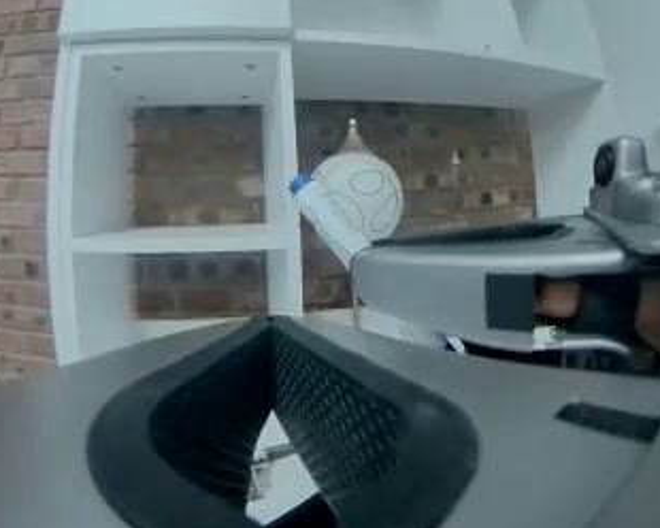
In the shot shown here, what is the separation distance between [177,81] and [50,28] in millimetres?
476

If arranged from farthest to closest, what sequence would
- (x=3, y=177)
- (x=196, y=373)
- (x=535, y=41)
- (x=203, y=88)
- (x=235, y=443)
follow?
(x=535, y=41) → (x=3, y=177) → (x=203, y=88) → (x=235, y=443) → (x=196, y=373)

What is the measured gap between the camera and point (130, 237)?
1.155 feet

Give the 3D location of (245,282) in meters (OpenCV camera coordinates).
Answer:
(-0.172, 0.042, 0.672)

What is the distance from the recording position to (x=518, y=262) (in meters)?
0.101

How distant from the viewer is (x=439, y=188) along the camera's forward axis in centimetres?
77.5

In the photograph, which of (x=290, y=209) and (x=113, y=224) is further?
(x=113, y=224)

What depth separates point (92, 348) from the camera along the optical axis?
1.193 ft

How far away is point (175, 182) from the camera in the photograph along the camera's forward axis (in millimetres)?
589

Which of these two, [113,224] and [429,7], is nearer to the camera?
[113,224]

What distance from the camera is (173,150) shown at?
575mm

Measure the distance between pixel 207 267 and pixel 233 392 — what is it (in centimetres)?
59.5

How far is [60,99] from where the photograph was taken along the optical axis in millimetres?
259

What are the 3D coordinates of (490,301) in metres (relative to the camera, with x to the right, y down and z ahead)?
(0.053, 0.014, 0.109)

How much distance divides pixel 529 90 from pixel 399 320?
0.713 m

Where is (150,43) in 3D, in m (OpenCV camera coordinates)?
(-0.209, -0.252, 0.278)

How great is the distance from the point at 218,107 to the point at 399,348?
2.121ft

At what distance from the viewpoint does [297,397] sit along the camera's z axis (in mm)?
104

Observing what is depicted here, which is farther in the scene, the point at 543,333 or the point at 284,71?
the point at 284,71

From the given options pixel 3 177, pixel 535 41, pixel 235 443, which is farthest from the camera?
pixel 535 41

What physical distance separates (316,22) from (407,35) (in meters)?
0.224

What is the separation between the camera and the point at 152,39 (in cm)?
27.7

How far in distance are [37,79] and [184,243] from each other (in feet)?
1.981
